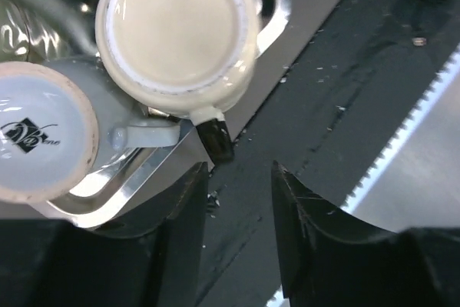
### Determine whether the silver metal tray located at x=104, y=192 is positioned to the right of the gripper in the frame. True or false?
False.

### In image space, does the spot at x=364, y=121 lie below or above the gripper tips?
Above.

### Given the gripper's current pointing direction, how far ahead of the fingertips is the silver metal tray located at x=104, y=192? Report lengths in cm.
Approximately 3.3 cm.

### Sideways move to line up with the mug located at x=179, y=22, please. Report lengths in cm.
Left: 2.9 cm.

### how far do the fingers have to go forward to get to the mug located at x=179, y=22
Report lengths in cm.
Approximately 5.1 cm.

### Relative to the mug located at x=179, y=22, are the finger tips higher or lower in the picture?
Lower.

